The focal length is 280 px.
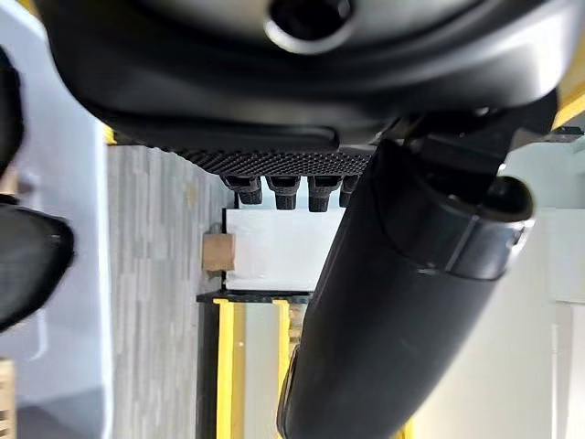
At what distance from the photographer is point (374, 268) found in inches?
2.38

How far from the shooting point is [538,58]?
4.2 centimetres

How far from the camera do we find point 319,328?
0.07 meters

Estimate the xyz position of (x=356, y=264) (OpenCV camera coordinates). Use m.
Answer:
(0.011, 0.008, 0.064)

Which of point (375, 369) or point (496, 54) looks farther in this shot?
point (375, 369)

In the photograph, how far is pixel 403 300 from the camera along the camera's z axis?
60mm

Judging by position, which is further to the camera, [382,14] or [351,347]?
[351,347]

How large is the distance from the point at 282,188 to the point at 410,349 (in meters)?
0.11

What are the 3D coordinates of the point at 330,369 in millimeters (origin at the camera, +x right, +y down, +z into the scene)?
(6, 37, 75)

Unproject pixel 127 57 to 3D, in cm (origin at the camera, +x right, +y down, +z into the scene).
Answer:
(-3.1, -3.0, 4.7)

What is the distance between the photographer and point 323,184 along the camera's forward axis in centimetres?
14.0

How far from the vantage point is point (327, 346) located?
0.07m

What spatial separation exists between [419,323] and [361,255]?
0.02 metres

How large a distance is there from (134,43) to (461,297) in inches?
3.01

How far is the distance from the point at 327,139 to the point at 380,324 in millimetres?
43

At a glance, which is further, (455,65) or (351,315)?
(351,315)

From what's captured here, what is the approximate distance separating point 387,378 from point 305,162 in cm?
6.4

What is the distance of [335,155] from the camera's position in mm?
76

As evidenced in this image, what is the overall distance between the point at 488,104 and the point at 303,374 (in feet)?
0.26

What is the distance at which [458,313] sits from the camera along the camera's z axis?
0.197 feet

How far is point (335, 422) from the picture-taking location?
8.1 centimetres
